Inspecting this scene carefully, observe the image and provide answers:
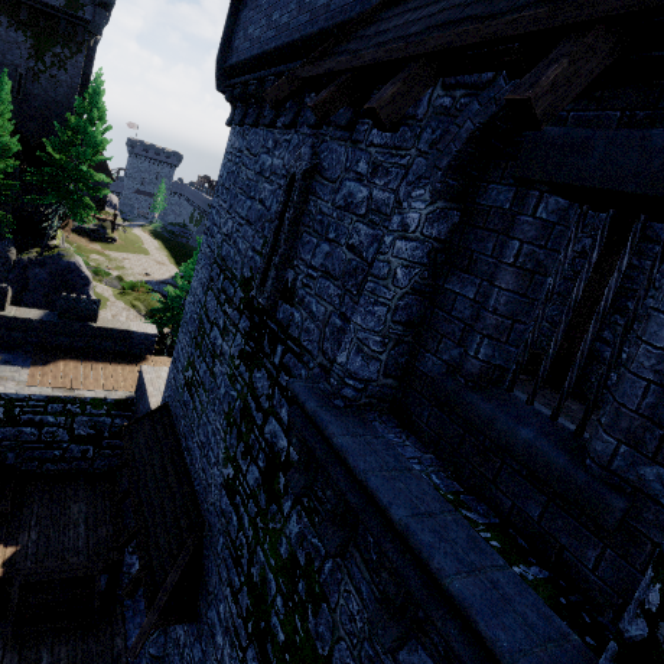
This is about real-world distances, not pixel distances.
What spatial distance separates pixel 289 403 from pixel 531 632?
4.11 meters

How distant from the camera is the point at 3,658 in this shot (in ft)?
35.4

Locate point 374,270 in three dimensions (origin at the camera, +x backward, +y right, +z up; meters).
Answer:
(-4.99, 0.45, 0.68)

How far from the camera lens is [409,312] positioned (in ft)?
16.4

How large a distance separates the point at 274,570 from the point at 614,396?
4855 millimetres

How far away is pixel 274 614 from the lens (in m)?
6.29

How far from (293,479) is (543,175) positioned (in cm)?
430

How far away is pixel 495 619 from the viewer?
3.04 m

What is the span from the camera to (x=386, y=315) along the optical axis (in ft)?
16.1

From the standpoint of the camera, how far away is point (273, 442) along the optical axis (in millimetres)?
6905

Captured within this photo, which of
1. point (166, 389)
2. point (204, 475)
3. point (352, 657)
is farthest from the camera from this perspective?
point (166, 389)

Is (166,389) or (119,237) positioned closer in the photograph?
(166,389)

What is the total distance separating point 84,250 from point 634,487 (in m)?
71.0

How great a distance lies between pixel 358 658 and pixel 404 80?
523 centimetres

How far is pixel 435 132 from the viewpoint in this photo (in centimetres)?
470

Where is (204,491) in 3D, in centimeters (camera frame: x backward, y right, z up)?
(-906, -247, -301)

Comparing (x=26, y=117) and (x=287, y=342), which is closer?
(x=287, y=342)

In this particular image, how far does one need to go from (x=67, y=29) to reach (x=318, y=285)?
37866mm

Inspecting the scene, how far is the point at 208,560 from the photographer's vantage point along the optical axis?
8.43 meters

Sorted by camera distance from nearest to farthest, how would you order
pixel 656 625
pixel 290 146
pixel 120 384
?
pixel 656 625 → pixel 290 146 → pixel 120 384

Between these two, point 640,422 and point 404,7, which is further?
point 404,7

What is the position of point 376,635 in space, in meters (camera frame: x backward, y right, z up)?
(-4.29, 0.36, -2.60)

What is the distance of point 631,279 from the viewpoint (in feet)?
27.0
